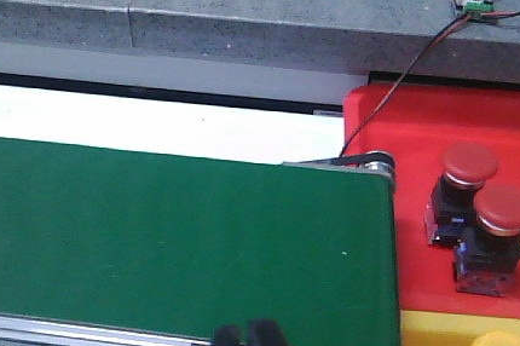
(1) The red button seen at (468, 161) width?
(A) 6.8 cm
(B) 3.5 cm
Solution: B
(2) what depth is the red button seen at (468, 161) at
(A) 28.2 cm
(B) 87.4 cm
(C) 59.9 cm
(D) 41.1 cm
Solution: D
